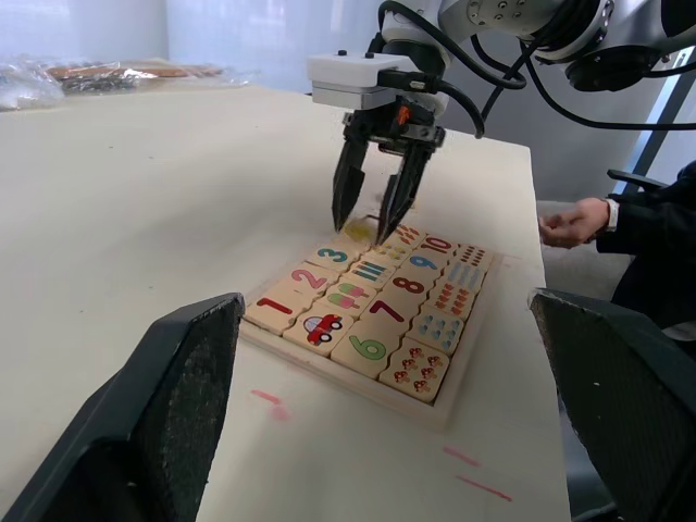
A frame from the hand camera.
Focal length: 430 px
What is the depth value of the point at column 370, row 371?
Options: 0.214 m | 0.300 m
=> 0.214 m
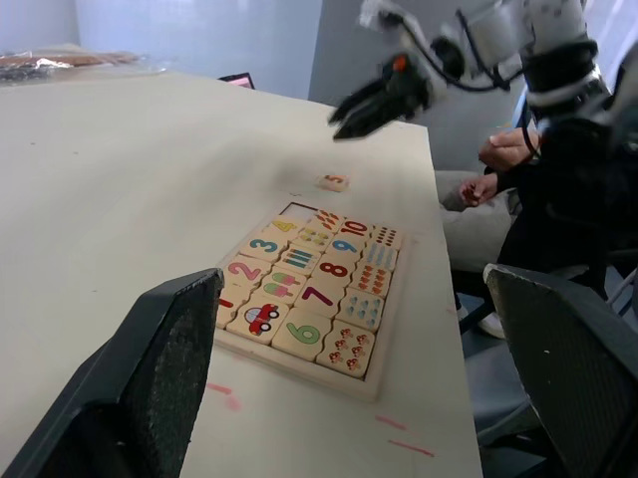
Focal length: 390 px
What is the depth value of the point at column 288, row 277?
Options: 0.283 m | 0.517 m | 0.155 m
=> 0.283 m
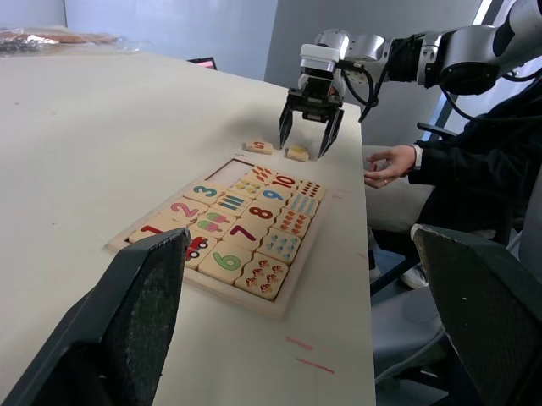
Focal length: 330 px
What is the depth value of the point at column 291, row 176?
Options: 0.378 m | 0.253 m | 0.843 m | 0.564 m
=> 0.378 m
